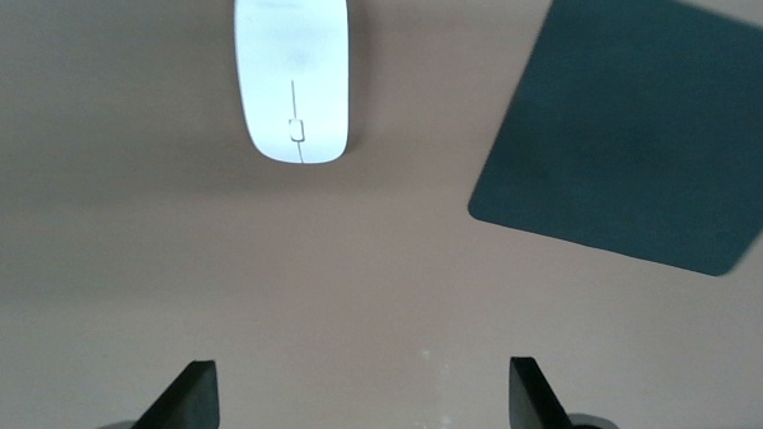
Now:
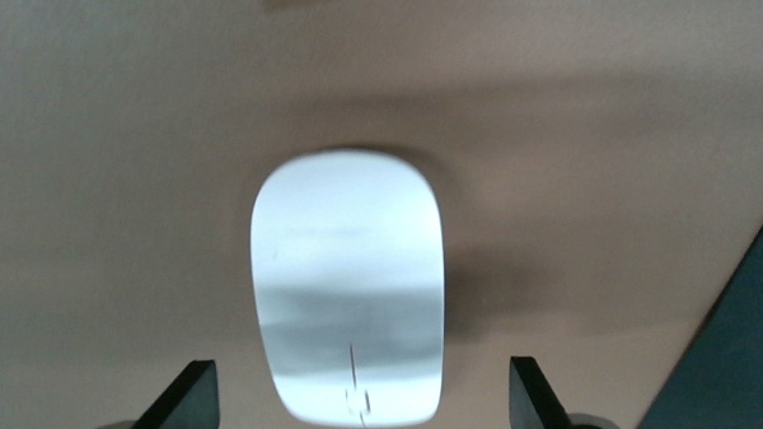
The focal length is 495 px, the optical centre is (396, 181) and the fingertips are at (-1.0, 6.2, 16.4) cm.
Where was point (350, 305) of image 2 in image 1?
[293, 53]
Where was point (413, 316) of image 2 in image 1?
[330, 64]
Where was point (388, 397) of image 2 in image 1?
[315, 129]
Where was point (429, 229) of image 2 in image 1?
[339, 8]
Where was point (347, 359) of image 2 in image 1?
[290, 93]
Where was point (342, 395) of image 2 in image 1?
[287, 122]
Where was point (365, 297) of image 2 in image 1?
[302, 47]
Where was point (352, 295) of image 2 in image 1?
[295, 46]
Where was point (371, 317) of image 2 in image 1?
[305, 62]
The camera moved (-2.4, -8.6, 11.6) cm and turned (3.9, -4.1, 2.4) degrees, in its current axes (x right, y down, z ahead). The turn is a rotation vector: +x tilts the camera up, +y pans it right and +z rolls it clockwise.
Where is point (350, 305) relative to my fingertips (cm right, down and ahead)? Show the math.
Same point in image 1: (293, 53)
Lens distortion: small
Corrected for the turn = (293, 53) rotated by (-3.9, 4.1, -2.4) degrees = (326, 93)
Disparity in y = 93 - 305 = -212 px
Pixels from centre = 93 - 181 = -88 px
Depth = (focal length · move down - pixels from centre · move ahead) / disparity = (495 · (-8.6) - (-88) · 11.6) / (-212) = (-4257 - (-1020.8)) / (-212) = -3236.2 / (-212) = 15.3 cm
Right of the camera = (x - centre x) · depth / focal length = (350 - 396) · 15.3 / 495 = -1.4 cm
Down from the camera = (y - centre y) · depth / focal length = (305 - 181) · 15.3 / 495 = 3.8 cm
Offset = (right, down, depth) - fingertips = (-1.4, 3.8, 15.3) - (-1.0, 6.2, 16.4) = (-0.4, -2.4, -1.1) cm
Would the fingertips close on that exact spot? no
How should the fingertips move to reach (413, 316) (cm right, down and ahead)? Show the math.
Same point in image 1: (330, 64)
Lens distortion: small
Corrected for the turn = (330, 64) rotated by (-3.9, 4.1, -2.4) degrees = (362, 102)
Disparity in y = 102 - 316 = -214 px
Pixels from centre = 102 - 181 = -79 px
Depth = (focal length · move down - pixels from centre · move ahead) / disparity = (495 · (-8.6) - (-79) · 11.6) / (-214) = (-4257 - (-916.4)) / (-214) = -3340.6 / (-214) = 15.6 cm
Right of the camera = (x - centre x) · depth / focal length = (413 - 396) · 15.6 / 495 = 0.5 cm
Down from the camera = (y - centre y) · depth / focal length = (316 - 181) · 15.6 / 495 = 4.3 cm
Offset = (right, down, depth) - fingertips = (0.5, 4.3, 15.6) - (-1.0, 6.2, 16.4) = (1.5, -1.9, -0.8) cm
Would the fingertips close on that exact spot? no
